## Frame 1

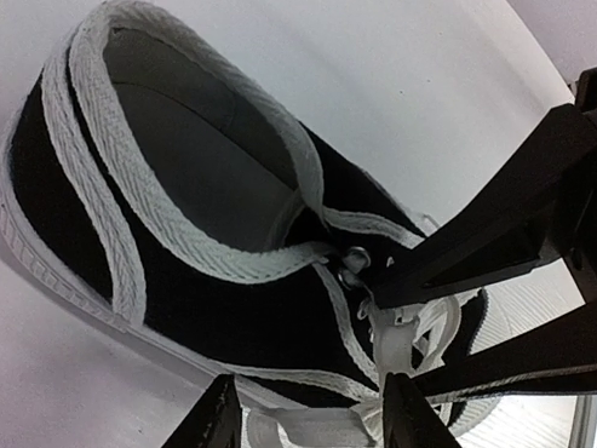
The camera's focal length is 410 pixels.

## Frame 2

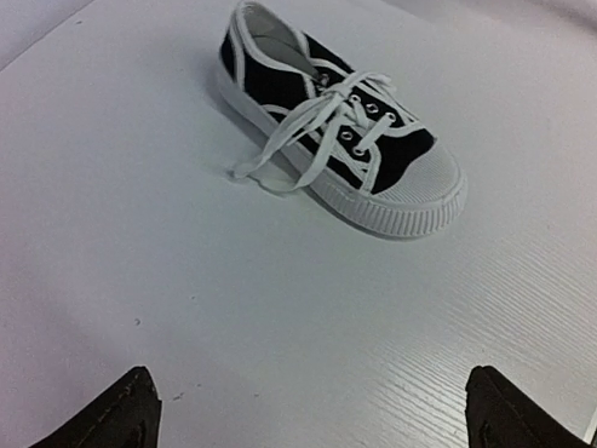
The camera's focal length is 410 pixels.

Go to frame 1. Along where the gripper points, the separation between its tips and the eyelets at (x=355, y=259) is 4 centimetres.
